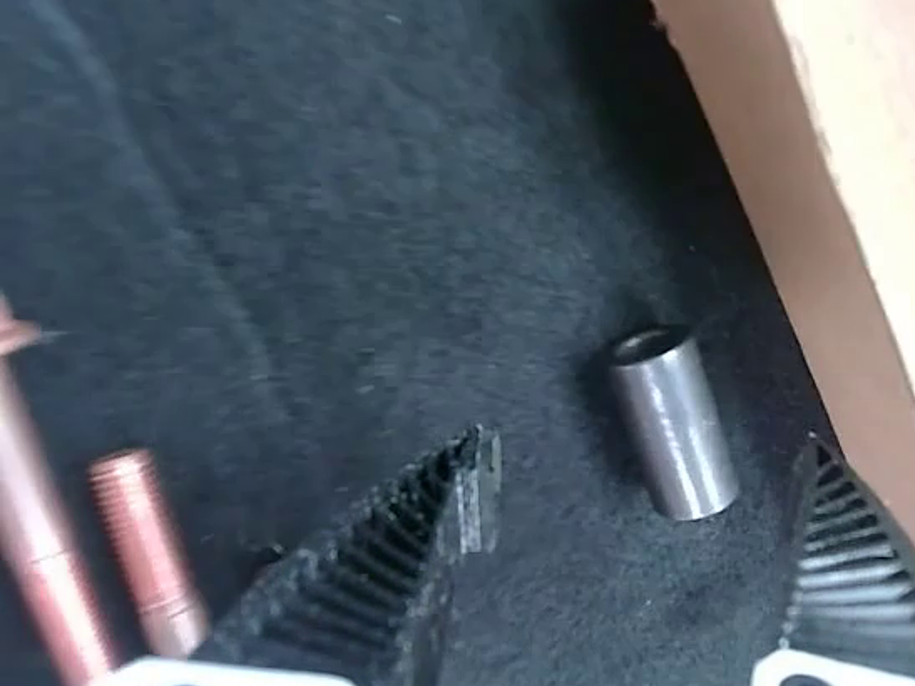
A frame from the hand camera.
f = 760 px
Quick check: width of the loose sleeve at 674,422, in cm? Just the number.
2.0
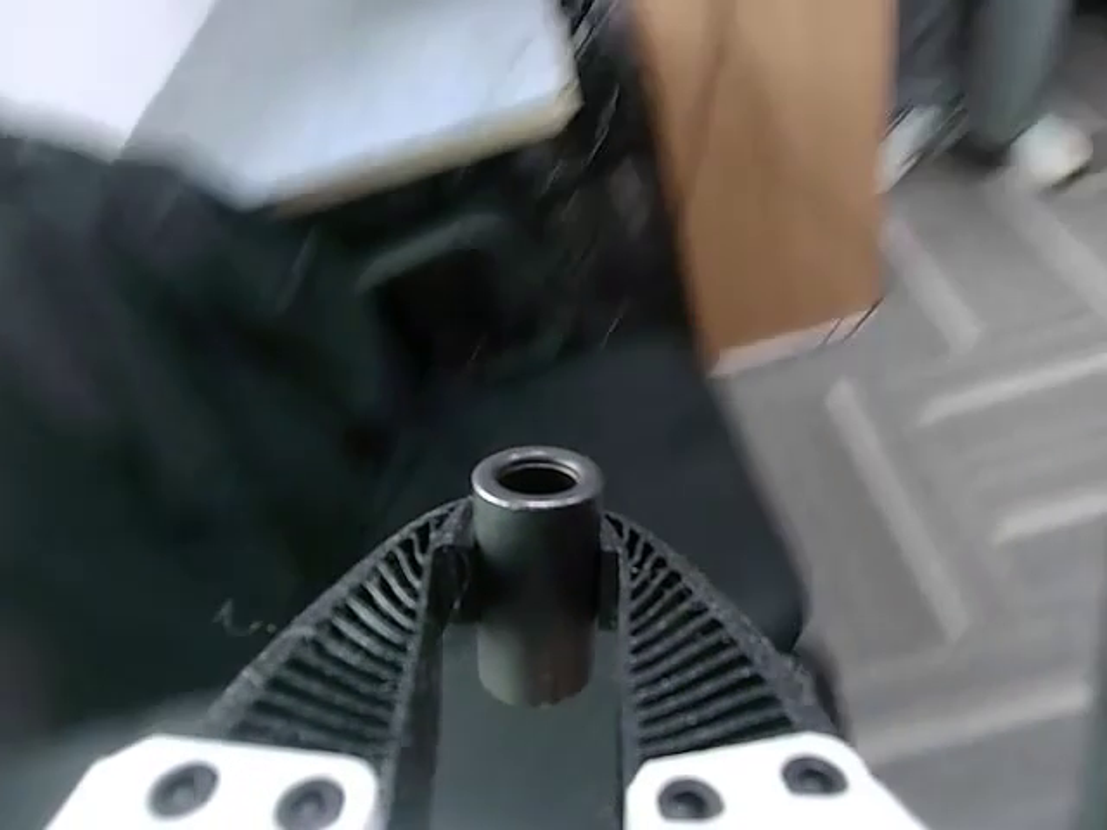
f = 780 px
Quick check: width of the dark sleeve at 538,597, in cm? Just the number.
1.8
